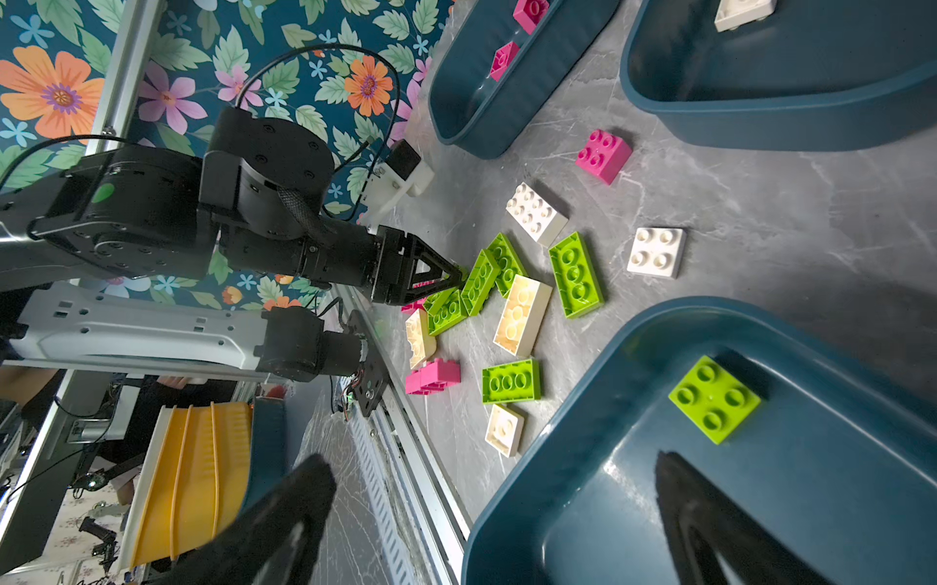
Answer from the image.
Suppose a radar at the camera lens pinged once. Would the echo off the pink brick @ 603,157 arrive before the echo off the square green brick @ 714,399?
no
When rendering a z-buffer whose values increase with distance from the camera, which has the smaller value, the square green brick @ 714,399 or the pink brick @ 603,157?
the square green brick
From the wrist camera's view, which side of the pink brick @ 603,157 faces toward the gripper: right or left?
left
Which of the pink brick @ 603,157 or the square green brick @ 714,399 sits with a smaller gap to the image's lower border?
the square green brick
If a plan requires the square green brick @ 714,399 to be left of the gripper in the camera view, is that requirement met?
no
